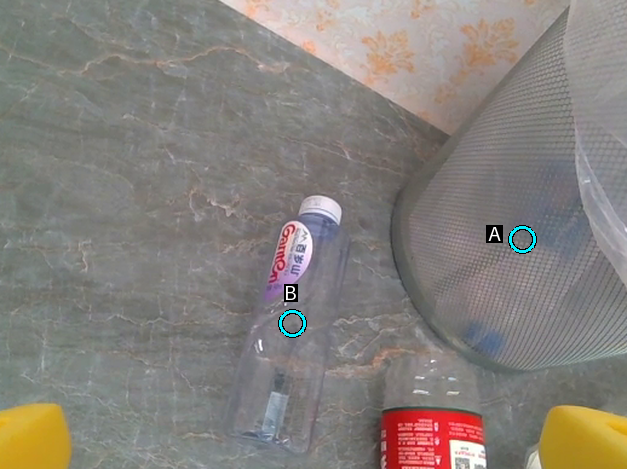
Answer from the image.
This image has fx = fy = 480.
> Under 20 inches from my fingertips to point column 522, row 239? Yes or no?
yes
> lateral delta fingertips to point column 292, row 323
0.3 inches left
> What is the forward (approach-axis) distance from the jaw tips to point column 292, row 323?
about 8.5 inches
